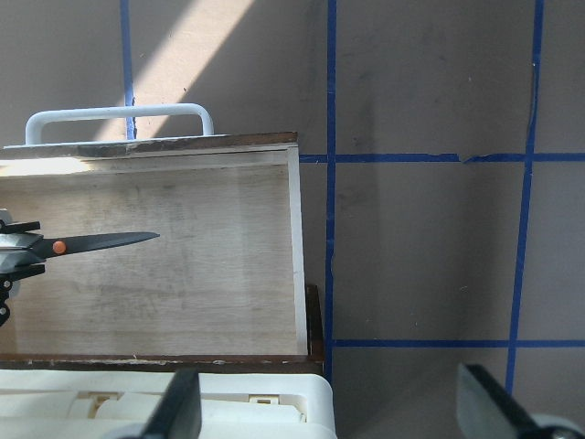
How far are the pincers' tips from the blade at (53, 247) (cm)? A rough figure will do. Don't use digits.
Twenty-seven centimetres.
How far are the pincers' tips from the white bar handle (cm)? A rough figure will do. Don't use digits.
Thirty-five centimetres.
